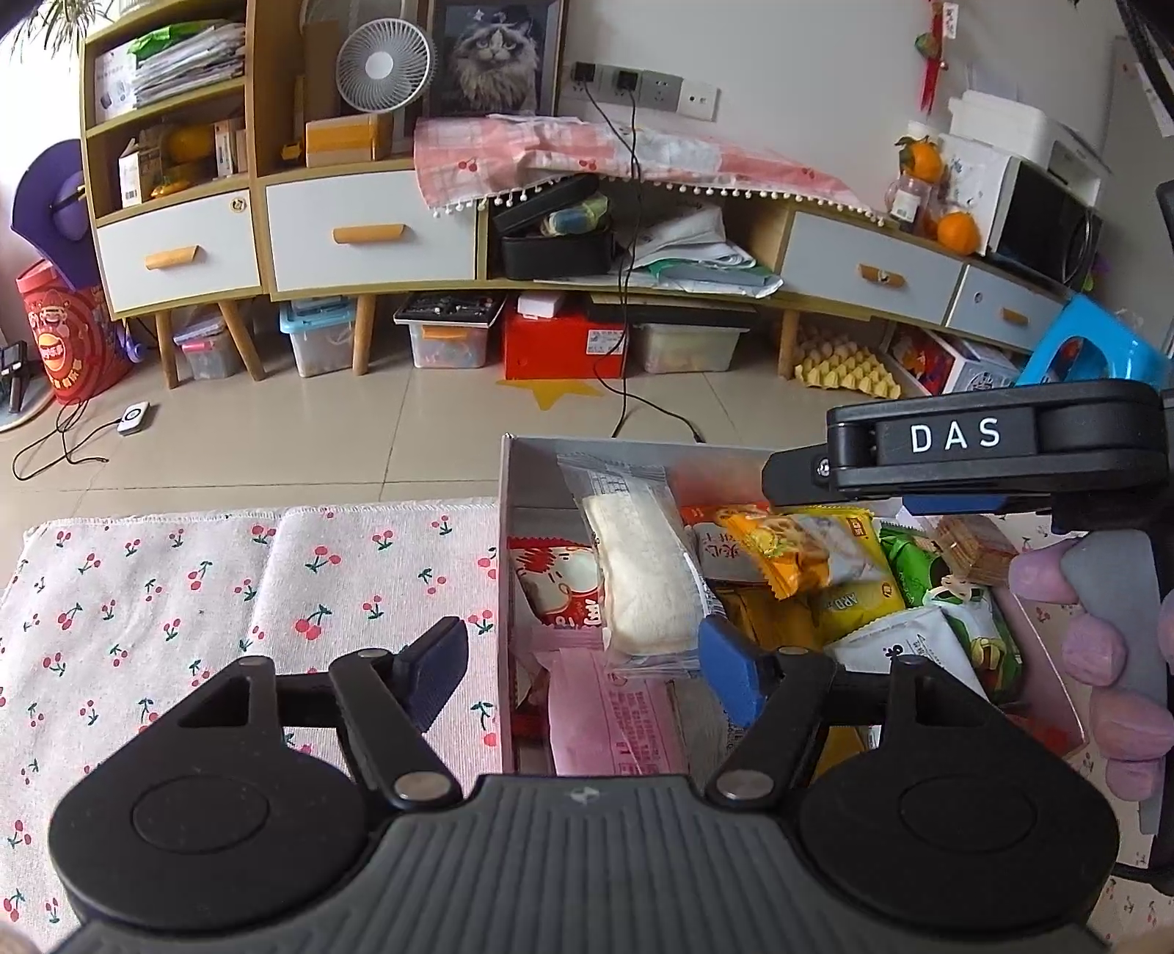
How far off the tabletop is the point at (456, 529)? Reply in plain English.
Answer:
Measured up from the tabletop, the point at (456, 529) is at 0.000 metres.
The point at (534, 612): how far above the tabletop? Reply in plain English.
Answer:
Relative to the tabletop, the height of the point at (534, 612) is 0.032 metres.
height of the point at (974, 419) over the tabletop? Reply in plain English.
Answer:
Measured up from the tabletop, the point at (974, 419) is at 0.155 metres.
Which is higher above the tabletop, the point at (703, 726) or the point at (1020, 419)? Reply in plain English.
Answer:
Of the point at (703, 726) and the point at (1020, 419), the point at (1020, 419) is higher.
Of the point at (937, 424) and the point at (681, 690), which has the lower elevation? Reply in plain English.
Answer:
Of the point at (937, 424) and the point at (681, 690), the point at (681, 690) is lower.
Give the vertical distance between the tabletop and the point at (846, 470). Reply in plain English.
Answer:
Relative to the tabletop, the height of the point at (846, 470) is 0.133 metres.
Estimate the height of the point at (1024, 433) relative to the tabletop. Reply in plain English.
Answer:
Relative to the tabletop, the height of the point at (1024, 433) is 0.159 metres.
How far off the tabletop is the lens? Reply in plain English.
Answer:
The camera is 0.193 metres above the tabletop.
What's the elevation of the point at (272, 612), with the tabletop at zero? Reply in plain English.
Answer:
Measured up from the tabletop, the point at (272, 612) is at 0.000 metres.
